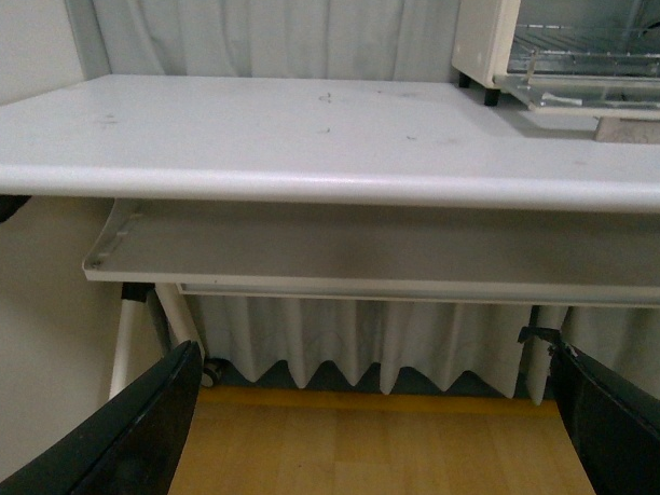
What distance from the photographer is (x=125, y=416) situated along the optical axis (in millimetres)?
72

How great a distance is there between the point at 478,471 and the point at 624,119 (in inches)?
28.02

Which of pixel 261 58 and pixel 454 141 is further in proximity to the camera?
pixel 261 58

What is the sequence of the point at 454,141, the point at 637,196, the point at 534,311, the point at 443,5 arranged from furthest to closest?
the point at 534,311, the point at 443,5, the point at 454,141, the point at 637,196

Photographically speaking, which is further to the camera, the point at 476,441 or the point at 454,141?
the point at 476,441

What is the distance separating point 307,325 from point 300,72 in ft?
1.631

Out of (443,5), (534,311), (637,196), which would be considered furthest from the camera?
(534,311)

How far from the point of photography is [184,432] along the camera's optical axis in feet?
0.297

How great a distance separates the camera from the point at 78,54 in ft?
2.131

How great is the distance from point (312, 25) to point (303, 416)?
74.6cm

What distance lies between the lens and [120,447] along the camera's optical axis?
2.67 inches

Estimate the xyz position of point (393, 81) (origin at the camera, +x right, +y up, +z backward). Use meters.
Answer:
(0.108, 0.284, -0.739)

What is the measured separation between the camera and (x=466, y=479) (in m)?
0.843

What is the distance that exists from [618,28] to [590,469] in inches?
30.63

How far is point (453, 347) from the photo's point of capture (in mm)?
902

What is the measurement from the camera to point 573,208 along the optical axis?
35.7 cm

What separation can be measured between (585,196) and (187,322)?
0.723m

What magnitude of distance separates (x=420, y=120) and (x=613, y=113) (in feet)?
0.658

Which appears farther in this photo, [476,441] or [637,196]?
[476,441]

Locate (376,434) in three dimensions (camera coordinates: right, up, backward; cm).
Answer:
(9.8, -38.9, -89.0)

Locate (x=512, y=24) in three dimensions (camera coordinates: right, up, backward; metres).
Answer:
(0.211, 0.257, -0.496)

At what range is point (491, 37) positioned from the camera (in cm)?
51.9

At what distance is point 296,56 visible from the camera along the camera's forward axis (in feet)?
2.311
